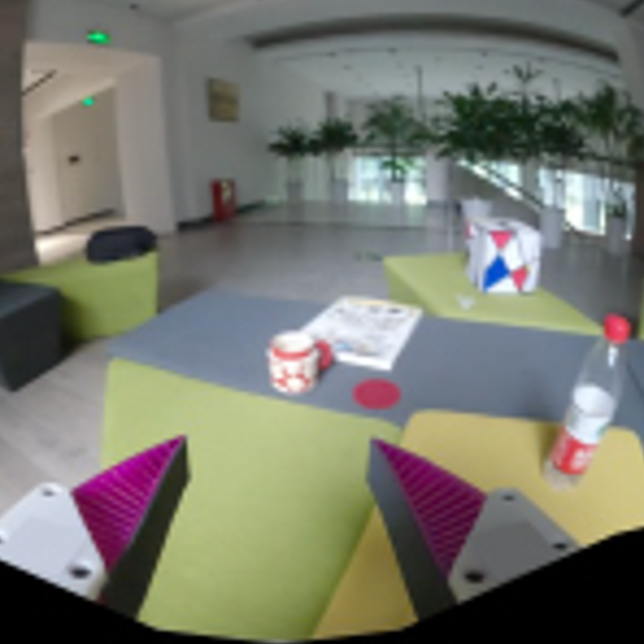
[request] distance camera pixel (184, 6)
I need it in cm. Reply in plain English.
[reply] Estimated at 323cm.
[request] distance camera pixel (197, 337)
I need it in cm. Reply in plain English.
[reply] Estimated at 98cm.
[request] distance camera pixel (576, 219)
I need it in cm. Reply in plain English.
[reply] Estimated at 473cm.
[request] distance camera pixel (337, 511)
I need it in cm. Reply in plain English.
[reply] Estimated at 47cm.
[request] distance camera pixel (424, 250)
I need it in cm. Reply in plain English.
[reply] Estimated at 346cm.
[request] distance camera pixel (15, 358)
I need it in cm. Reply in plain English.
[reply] Estimated at 132cm.
